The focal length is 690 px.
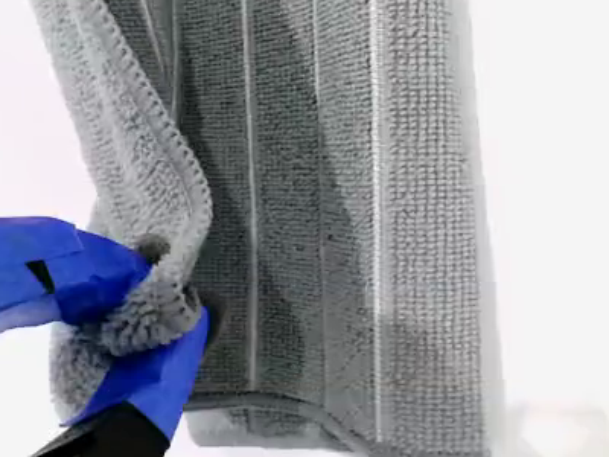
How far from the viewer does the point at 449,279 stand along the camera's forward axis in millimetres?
146

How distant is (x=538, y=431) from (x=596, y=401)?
1.4cm

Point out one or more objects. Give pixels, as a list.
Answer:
- towel (367, 172)

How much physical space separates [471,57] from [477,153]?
0.019 meters

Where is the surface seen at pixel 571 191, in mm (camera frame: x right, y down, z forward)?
(52, -7, 139)

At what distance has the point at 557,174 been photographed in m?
0.139

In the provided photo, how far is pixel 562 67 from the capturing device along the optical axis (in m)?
0.135

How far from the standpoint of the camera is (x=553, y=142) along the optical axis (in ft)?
0.454

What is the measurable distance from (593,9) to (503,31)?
0.052 feet

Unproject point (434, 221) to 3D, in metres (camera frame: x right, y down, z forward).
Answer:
(0.027, -0.001, 0.144)

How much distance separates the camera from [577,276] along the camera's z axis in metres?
0.141

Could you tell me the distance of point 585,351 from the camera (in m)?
0.144

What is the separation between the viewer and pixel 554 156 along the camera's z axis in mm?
139

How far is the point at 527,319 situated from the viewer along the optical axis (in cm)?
14.8
